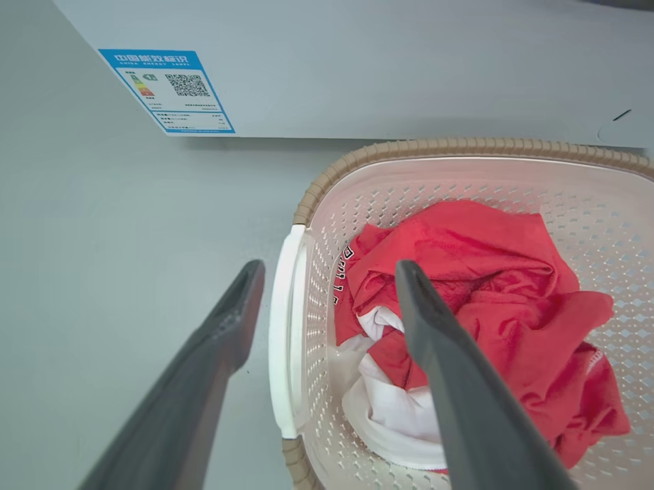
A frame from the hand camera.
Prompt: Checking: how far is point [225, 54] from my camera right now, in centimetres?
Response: 23.4 cm

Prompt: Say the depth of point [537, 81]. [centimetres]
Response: 25.9 cm

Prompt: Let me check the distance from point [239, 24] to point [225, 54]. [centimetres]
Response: 2.9 cm

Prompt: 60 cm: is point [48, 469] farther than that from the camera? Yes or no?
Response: No

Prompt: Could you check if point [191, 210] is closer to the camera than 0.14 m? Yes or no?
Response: No

